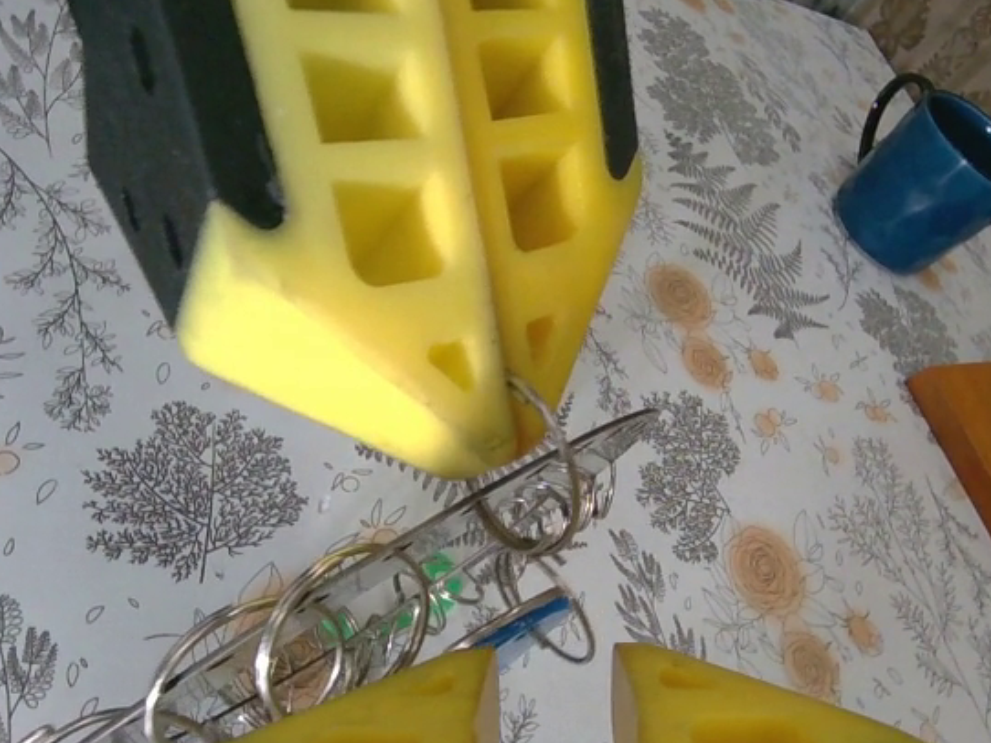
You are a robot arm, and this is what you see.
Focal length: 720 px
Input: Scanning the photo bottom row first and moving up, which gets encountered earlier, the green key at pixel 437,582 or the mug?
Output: the green key
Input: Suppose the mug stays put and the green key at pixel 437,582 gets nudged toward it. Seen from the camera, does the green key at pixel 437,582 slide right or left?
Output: right
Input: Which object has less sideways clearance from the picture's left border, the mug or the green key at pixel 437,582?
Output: the green key
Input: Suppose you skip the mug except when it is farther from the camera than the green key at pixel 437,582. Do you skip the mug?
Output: no
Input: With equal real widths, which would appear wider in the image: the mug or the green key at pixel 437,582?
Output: the green key
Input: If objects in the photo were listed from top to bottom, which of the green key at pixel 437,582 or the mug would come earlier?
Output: the mug
